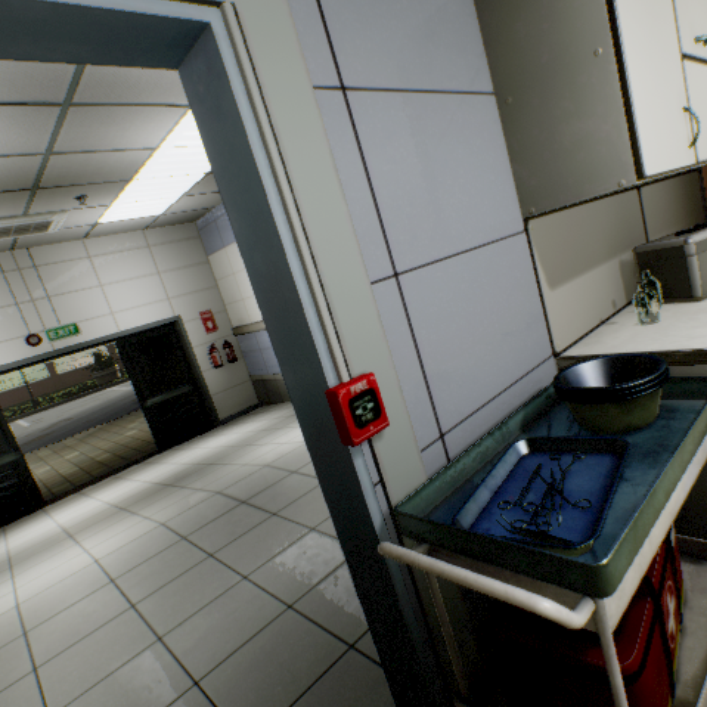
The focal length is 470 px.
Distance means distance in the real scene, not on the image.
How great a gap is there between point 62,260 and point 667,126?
874cm

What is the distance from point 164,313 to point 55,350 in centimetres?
183

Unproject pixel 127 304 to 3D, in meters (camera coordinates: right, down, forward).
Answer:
(-3.95, -0.85, 8.61)

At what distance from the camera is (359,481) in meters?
1.19

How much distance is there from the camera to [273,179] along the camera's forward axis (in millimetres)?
1088

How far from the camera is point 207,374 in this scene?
370 inches

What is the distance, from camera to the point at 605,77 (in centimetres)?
139

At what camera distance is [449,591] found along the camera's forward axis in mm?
1335

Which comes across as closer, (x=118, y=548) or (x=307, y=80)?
(x=307, y=80)

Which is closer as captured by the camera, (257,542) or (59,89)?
(257,542)

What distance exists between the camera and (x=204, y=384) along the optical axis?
9315 millimetres

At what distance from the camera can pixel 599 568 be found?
777 millimetres

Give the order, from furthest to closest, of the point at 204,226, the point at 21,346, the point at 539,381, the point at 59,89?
the point at 204,226
the point at 21,346
the point at 59,89
the point at 539,381

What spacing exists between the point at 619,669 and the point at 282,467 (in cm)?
372

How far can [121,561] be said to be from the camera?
11.5 feet

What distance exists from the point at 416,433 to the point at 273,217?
68 centimetres

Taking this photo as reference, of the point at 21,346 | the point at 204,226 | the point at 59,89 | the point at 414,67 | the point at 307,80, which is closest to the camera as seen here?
the point at 307,80

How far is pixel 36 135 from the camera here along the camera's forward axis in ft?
13.4

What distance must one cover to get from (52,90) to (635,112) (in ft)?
12.5

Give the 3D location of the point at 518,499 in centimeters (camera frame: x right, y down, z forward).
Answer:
(41, 37, 115)

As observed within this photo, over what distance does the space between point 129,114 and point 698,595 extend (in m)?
4.92

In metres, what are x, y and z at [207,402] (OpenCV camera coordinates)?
(-2.83, 0.96, 9.43)

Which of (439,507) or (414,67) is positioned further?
(414,67)
